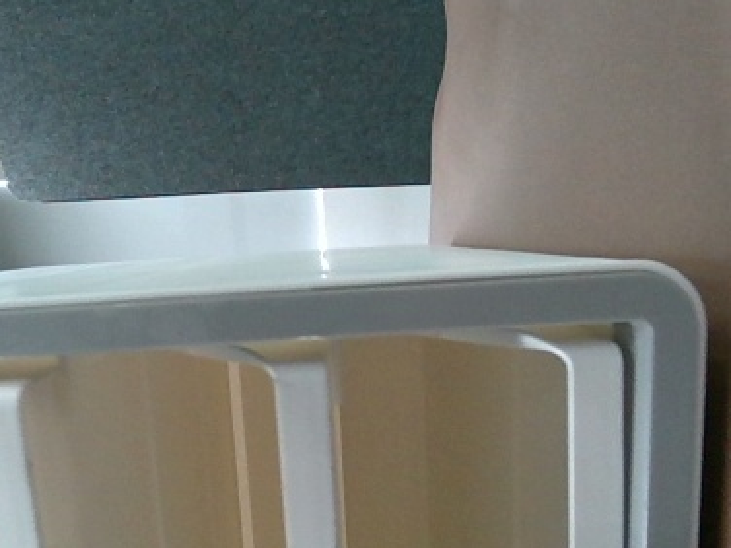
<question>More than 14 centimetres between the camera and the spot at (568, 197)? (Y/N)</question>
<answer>Y</answer>
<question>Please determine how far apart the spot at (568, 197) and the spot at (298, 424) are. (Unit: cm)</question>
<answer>About 15.0 centimetres</answer>
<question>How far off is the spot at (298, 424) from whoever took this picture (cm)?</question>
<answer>About 16.6 centimetres</answer>
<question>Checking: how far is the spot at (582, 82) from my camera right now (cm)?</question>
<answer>About 26.1 centimetres</answer>
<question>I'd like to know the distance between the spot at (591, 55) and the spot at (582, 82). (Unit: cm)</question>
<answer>About 1.2 centimetres</answer>
